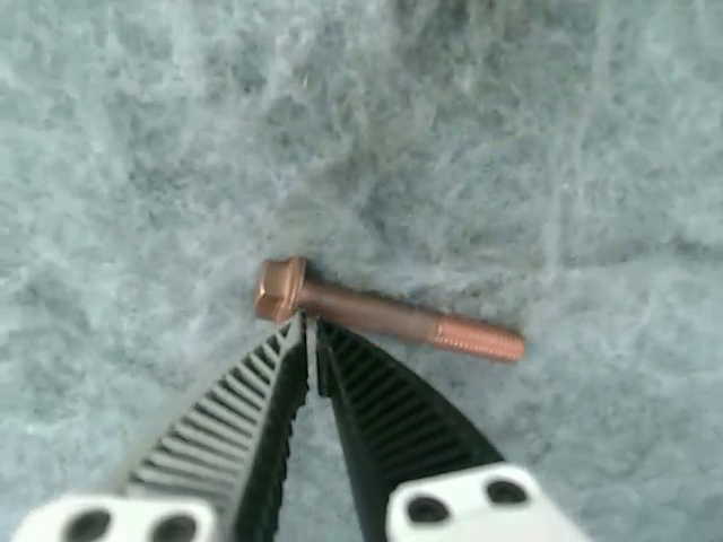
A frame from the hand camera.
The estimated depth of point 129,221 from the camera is 0.12 meters.
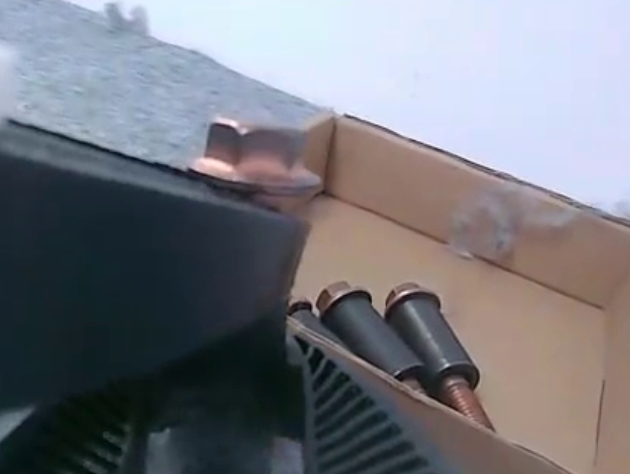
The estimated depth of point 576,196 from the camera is 0.41 meters.
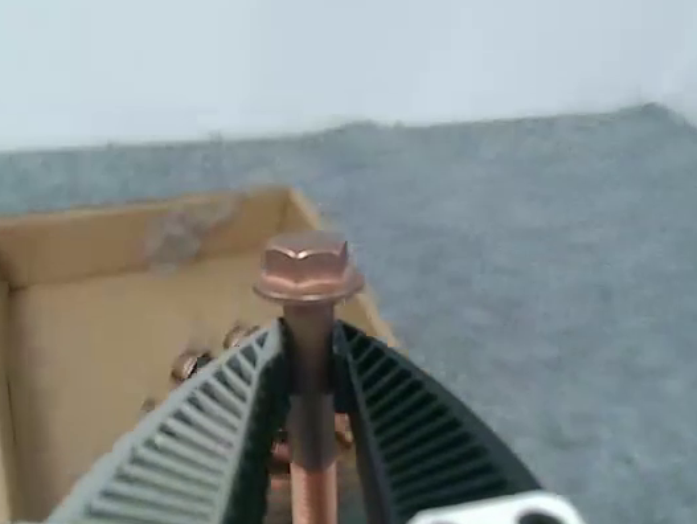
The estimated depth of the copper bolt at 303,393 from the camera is 0.13 meters.
